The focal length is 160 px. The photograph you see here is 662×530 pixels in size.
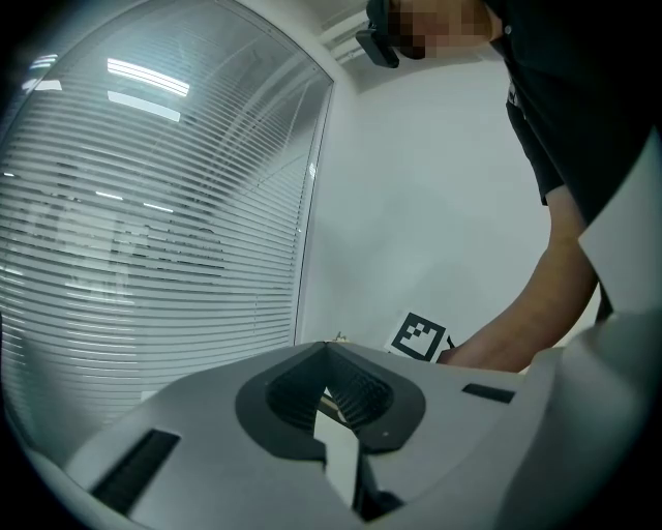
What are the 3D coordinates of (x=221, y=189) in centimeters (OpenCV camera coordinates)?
(-31.4, -21.8, 37.2)

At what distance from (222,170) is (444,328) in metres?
0.620

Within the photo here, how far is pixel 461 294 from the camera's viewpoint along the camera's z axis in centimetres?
42.2

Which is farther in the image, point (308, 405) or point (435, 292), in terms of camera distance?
point (435, 292)

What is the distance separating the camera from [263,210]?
499 mm

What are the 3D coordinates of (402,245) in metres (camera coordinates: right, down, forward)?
(0.257, -0.069, 0.523)

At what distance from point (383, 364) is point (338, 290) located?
531mm

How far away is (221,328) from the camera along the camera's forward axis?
1.242ft

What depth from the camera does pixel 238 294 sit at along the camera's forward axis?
433 millimetres

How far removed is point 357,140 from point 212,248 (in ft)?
2.627

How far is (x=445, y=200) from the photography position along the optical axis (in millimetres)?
476

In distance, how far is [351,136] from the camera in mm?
678

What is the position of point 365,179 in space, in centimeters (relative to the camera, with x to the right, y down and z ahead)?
(15.1, -36.9, 61.4)

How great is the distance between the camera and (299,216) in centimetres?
63.8

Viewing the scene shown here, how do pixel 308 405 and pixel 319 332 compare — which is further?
pixel 319 332

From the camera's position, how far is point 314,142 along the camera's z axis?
66.4cm

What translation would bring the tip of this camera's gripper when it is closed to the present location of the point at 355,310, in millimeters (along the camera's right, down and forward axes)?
(84, 114, 455)

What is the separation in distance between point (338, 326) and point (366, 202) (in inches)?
19.98

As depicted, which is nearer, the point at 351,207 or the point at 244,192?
the point at 244,192

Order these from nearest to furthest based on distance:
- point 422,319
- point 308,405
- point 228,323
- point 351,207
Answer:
point 308,405 < point 422,319 < point 228,323 < point 351,207

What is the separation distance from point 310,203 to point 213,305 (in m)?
0.550

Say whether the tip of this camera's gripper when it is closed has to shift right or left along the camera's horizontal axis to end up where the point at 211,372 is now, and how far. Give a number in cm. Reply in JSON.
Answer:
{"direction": "left", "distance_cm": 6.3}

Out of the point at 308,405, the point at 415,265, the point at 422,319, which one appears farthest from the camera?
the point at 415,265

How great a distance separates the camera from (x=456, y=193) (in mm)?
459

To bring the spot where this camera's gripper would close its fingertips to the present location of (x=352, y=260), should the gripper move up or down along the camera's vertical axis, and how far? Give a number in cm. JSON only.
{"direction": "up", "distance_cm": 7.2}

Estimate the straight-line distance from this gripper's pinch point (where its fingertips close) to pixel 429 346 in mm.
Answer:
132

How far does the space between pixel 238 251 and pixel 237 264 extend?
0.041 m
